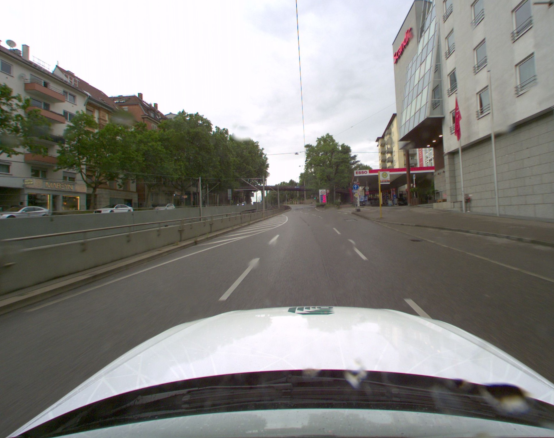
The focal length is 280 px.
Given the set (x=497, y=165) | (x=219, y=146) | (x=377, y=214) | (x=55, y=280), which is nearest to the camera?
(x=55, y=280)

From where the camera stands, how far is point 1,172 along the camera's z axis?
108ft

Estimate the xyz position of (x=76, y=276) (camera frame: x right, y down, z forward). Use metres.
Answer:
(-3.96, 1.12, 6.12)

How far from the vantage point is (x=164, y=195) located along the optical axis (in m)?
62.7

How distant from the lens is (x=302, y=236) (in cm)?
1271

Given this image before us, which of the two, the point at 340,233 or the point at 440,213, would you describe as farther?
the point at 440,213

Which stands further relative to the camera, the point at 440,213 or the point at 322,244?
the point at 440,213

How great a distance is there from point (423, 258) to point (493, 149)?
11073 millimetres

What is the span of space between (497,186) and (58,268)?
19.7 metres

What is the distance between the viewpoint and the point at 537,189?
39.8ft

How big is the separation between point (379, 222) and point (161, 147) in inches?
1454

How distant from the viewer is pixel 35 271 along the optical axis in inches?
222

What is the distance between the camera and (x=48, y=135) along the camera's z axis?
30593 mm

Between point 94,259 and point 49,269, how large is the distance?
116cm

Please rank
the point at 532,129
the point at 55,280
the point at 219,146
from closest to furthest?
the point at 55,280
the point at 532,129
the point at 219,146

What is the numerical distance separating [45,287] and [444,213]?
62.3 ft

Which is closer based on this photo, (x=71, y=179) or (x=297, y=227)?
(x=297, y=227)

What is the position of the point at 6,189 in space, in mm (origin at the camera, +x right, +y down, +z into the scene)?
(-30765, -3526, 35346)

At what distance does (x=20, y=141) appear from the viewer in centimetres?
2926

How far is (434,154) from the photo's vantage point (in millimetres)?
28944

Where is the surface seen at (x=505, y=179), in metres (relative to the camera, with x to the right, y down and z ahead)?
(13.02, -2.17, 14.20)

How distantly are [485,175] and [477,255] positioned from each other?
12.4m

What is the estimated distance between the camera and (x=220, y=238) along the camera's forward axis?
1309 cm
